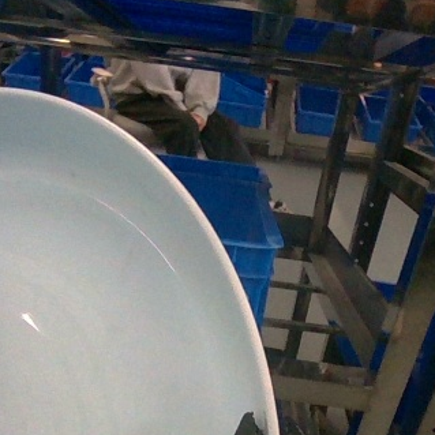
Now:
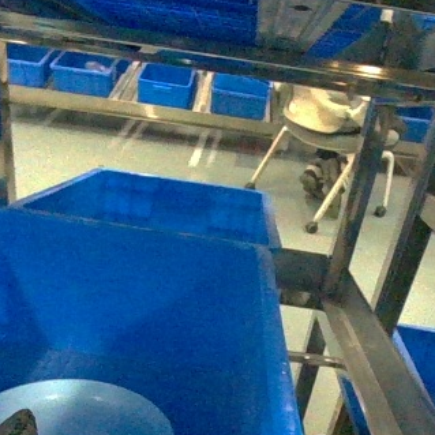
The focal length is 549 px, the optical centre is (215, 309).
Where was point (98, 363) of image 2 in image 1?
hidden
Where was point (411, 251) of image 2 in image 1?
[376, 209]
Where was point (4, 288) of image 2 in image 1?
hidden
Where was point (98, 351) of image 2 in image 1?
hidden
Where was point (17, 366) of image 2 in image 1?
hidden
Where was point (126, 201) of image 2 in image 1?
hidden
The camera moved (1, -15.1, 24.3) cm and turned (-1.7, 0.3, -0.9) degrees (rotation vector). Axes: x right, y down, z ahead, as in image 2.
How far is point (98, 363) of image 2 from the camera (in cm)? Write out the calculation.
In image 1: hidden, so can't triangulate
Estimated depth ≈ 62.8 cm
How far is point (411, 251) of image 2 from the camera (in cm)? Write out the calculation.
In image 1: (376, 209)
Lens distortion: small
With the camera's turn undone = (376, 209) rotated by (1.7, -0.3, 0.9) degrees = (375, 195)
Disparity in y = 195 - 251 = -56 px
Pixels from centre = 195 - 309 = -114 px
Depth = (focal length · move down - pixels from centre · move ahead) / disparity = (549 · (-15.1) - (-114) · 24.3) / (-56) = (-8289.9 - (-2770.2)) / (-56) = -5519.7 / (-56) = 98.6 cm
